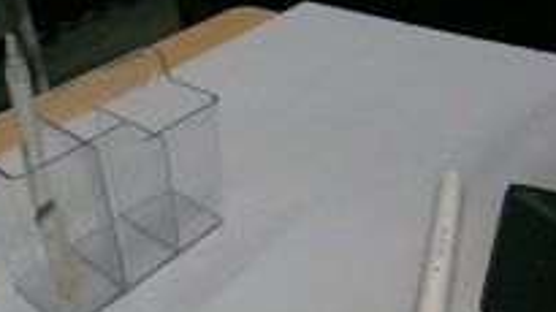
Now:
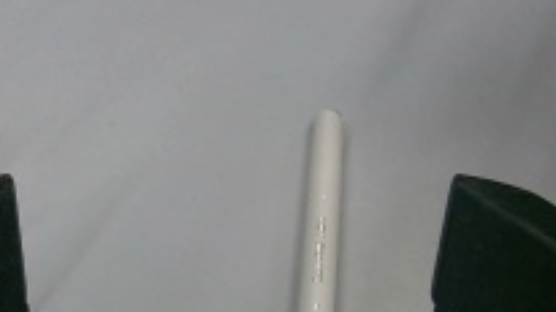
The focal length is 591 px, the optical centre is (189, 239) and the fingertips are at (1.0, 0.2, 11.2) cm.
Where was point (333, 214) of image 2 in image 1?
[452, 225]
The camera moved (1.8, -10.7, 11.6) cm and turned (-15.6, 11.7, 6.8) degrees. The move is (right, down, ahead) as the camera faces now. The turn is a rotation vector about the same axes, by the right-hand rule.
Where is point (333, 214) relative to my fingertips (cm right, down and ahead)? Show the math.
In image 1: (452, 225)
Lens distortion: small
Corrected for the turn = (452, 225) rotated by (15.6, -11.7, -6.8) degrees = (314, 41)
Shift in y = 41 − 214 = -173 px
Pixels from centre = 41 − 239 = -198 px
Depth = (focal length × move down − pixels from centre × move ahead) ÷ shift = (591 × (-10.7) − (-198) × 11.6) ÷ (-173) = (-6323.7 − (-2296.8)) ÷ (-173) = -4026.9 ÷ (-173) = 23.3 cm
Right of the camera = (x − centre x) × depth ÷ focal length = (333 − 189) × 23.3 ÷ 591 = 5.7 cm
Down from the camera = (y − centre y) × depth ÷ focal length = (214 − 239) × 23.3 ÷ 591 = -1.0 cm
Offset = (right, down, depth) − fingertips = (5.7, -1.0, 23.3) − (1.0, 0.2, 11.2) = (4.7, -1.2, 12.1) cm
Between the fingers? no
